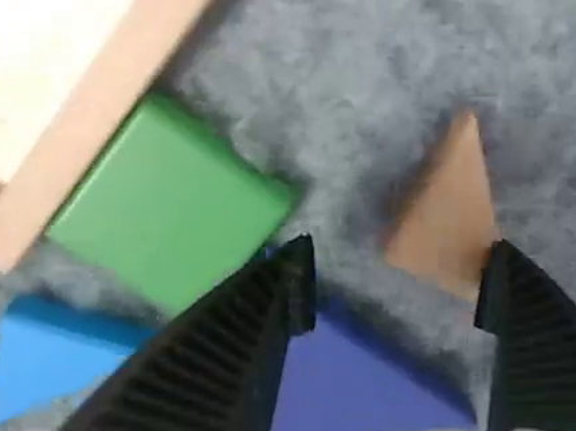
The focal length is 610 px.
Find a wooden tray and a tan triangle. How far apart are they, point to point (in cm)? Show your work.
Wooden tray: pixel (152, 55), depth ≈ 10.6 cm
Tan triangle: pixel (446, 208), depth ≈ 11.9 cm
Offset in the image plane ≈ 6.0 cm
Depth offset = 11.9 - 10.6 = 1.3 cm
Total distance = sqrt(offset in the image plane^2 + depth offset^2) = sqrt(6.0^2 + 1.3^2) = 6.1 cm
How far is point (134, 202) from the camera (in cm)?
11.7
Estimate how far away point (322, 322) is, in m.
0.130
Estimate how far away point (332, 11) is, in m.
0.112
